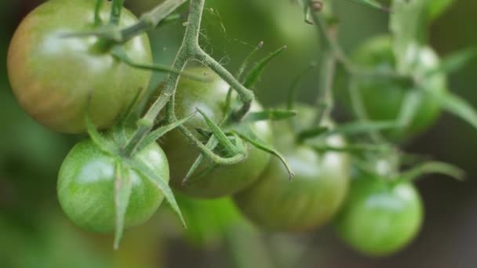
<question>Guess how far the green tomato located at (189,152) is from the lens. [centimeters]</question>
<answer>24 cm</answer>
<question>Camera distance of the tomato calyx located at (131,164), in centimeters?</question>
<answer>22 cm</answer>
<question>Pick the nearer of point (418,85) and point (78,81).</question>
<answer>point (78,81)</answer>
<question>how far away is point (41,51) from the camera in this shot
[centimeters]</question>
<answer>22 cm</answer>
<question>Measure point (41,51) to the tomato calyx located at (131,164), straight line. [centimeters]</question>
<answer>3 cm</answer>
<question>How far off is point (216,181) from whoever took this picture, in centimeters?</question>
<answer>25 cm</answer>
